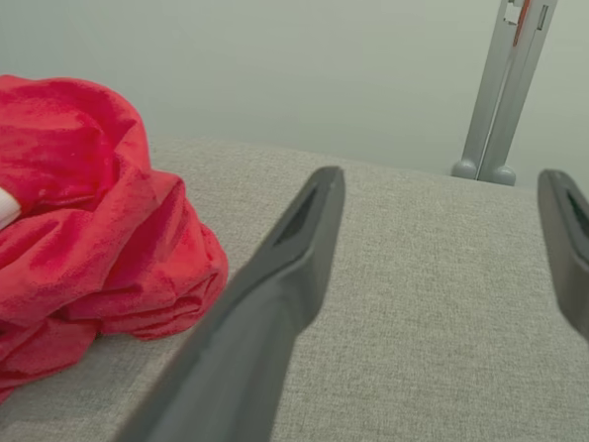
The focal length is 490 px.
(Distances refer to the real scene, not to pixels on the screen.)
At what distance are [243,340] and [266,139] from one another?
2.413 feet

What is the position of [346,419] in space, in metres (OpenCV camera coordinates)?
(0.025, 0.093, 0.241)

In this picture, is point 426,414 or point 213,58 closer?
point 426,414

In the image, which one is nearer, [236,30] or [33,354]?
[33,354]

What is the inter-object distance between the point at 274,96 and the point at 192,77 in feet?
0.404

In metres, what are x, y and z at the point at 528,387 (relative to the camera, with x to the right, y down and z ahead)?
(0.123, 0.091, 0.249)

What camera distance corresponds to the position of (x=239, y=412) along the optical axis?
0.069 metres

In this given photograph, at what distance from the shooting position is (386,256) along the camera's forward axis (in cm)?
33.3

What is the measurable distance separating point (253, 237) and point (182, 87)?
0.500 m

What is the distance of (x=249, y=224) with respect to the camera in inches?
14.16

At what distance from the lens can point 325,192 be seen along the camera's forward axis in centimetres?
9.7

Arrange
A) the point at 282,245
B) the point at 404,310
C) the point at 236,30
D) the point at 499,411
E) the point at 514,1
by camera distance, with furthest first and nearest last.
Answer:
the point at 236,30 > the point at 514,1 > the point at 404,310 > the point at 499,411 > the point at 282,245

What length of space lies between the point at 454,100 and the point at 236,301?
68.0 centimetres

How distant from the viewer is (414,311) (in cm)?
29.2

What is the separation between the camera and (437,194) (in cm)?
41.1

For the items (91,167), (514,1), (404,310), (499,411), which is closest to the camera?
(499,411)

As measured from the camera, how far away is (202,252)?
0.283 meters

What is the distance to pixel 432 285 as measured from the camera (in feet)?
1.019

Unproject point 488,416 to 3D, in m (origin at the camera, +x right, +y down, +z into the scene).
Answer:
(0.096, 0.099, 0.238)

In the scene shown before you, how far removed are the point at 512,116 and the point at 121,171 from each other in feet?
1.984

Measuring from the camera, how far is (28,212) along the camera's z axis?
242 mm

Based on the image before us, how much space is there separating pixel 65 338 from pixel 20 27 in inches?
27.10

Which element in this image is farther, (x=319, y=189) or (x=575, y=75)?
(x=575, y=75)
